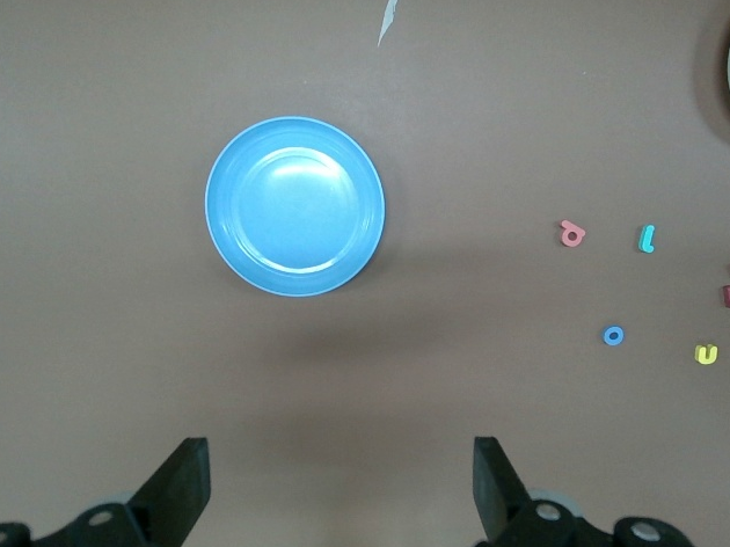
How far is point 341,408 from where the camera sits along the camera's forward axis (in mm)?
572

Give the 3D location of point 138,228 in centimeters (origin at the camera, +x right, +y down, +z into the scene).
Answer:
(-26.4, -5.2, 52.4)

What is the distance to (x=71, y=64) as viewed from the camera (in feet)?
1.60

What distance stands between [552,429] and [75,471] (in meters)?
0.63

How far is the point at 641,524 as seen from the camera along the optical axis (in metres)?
0.09

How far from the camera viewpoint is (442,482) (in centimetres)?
59.6

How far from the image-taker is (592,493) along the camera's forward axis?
0.60 meters

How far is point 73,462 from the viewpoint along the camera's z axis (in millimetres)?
584

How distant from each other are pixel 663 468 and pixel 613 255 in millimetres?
311

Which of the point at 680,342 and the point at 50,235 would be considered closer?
the point at 50,235

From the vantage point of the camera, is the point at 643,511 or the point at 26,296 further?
the point at 643,511

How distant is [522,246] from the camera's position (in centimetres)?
53.4

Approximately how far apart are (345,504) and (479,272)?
35.8 cm

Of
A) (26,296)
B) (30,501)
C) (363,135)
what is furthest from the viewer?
(30,501)

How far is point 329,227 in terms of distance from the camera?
0.52 meters

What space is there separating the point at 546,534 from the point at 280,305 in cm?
47.1

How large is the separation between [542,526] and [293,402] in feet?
1.64

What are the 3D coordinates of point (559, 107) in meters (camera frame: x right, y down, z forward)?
(0.219, -0.187, 0.501)

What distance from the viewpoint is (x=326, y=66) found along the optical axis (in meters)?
0.49

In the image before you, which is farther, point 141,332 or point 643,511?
point 643,511

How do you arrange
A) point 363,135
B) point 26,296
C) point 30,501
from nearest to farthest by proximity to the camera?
point 363,135 → point 26,296 → point 30,501

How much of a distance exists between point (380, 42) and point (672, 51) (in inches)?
12.73

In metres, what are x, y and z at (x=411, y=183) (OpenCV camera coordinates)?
(0.054, -0.103, 0.517)
